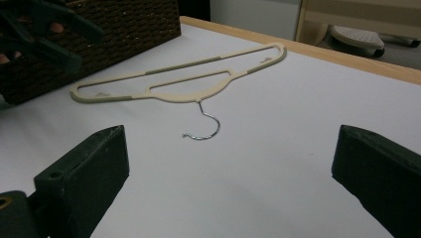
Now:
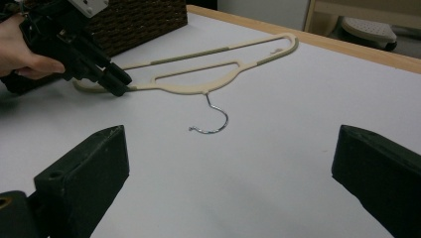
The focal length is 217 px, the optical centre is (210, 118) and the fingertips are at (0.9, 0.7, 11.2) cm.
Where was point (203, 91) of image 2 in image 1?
[196, 99]
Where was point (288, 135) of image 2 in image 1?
[278, 140]
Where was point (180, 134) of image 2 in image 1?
[173, 141]
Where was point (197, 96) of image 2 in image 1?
[190, 104]
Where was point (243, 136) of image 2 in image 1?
[235, 141]
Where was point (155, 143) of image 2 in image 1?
[150, 150]
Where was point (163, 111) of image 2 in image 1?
[157, 119]
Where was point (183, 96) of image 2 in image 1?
[176, 104]
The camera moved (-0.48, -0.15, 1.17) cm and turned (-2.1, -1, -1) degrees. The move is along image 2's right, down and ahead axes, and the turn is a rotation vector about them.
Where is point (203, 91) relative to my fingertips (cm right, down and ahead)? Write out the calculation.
In image 1: (196, 99)
Lens distortion: small
Without the rotation = (196, 99) rotated by (2.1, 1, 1) degrees = (200, 91)
Parallax in x = 200 - 203 = -3 px, too small to triangulate
Depth by eye: about 31.8 cm
Right of the camera = (x - centre x) * depth / focal length = (203 - 210) * 31.8 / 217 = -1.0 cm
Down from the camera = (y - centre y) * depth / focal length = (91 - 118) * 31.8 / 217 = -4.0 cm
From the fingertips = (right, down, depth) - fingertips = (-1.0, -4.0, 31.8) - (0.9, 0.7, 11.2) = (-1.9, -4.7, 20.6) cm
Between the fingers? no
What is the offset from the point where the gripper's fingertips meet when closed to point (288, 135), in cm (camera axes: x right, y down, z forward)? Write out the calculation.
In image 1: (278, 140)
Lens distortion: small
Without the rotation = (278, 140) rotated by (2.1, 1, 1) degrees = (282, 133)
Parallax in x = 282 - 288 = -6 px, too small to triangulate
Depth by eye: about 25.0 cm
Right of the camera = (x - centre x) * depth / focal length = (288 - 210) * 25.0 / 217 = 9.0 cm
Down from the camera = (y - centre y) * depth / focal length = (135 - 118) * 25.0 / 217 = 2.0 cm
From the fingertips = (right, down, depth) - fingertips = (9.0, 2.0, 25.0) - (0.9, 0.7, 11.2) = (8.1, 1.3, 13.8) cm
Between the fingers? no
